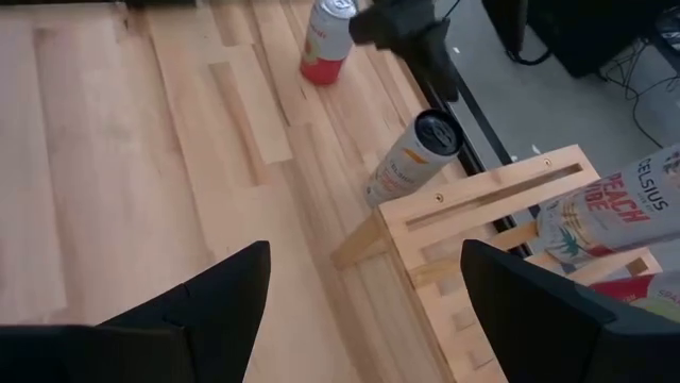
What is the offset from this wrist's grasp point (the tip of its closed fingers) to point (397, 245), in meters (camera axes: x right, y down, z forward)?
(0.037, 0.022, 0.157)

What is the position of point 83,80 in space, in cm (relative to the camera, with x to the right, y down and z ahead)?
(-32.1, -14.3, 43.0)

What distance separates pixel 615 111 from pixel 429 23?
8.375 feet

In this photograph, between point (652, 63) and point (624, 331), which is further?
point (652, 63)

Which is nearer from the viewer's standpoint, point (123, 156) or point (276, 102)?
point (123, 156)

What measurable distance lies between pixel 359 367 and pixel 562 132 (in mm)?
2047

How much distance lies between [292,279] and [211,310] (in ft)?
1.123

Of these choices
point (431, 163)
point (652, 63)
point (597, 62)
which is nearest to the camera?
point (431, 163)

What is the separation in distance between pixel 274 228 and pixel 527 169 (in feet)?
0.932

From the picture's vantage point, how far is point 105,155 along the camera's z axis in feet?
1.313

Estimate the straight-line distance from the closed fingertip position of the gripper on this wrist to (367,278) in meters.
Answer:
0.327

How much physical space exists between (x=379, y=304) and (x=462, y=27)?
2.138 meters

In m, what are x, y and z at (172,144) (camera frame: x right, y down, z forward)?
(-0.205, -0.062, 0.427)

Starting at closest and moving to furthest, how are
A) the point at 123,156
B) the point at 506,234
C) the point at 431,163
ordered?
the point at 506,234 < the point at 431,163 < the point at 123,156

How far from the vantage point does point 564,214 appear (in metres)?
0.277

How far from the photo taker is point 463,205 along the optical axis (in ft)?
0.989

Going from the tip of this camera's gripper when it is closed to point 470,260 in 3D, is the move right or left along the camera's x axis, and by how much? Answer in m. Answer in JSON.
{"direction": "right", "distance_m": 0.029}

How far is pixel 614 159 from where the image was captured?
6.356 feet

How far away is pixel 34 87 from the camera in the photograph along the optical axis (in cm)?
41.0

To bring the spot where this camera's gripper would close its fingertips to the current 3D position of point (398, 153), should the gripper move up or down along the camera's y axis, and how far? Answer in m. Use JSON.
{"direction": "up", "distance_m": 0.061}

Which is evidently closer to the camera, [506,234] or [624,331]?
[624,331]

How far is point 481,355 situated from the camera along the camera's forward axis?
9.71 inches

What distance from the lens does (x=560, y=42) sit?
2.071 m

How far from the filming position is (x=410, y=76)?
58.6cm

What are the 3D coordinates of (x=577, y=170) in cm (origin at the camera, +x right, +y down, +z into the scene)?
(25.5, -2.4, 36.1)

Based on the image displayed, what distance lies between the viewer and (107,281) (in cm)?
35.0

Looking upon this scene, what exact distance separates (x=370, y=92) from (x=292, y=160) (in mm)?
182
